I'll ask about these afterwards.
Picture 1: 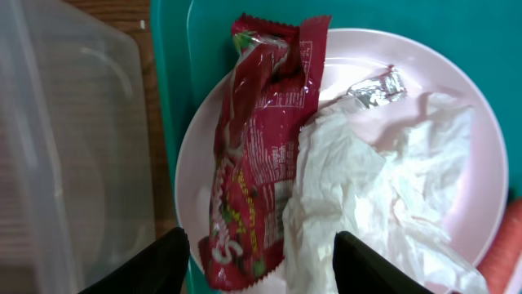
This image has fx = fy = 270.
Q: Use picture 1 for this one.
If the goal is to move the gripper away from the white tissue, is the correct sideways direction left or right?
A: left
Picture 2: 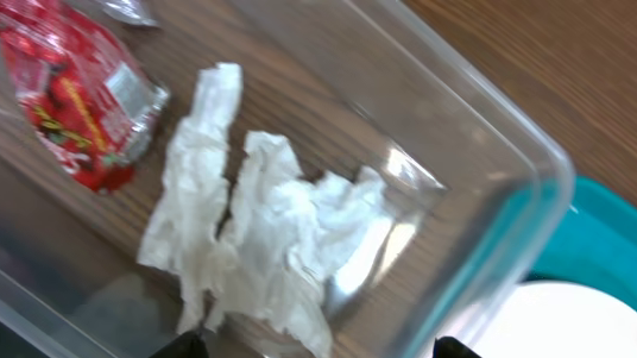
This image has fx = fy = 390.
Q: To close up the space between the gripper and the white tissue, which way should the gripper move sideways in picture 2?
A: left
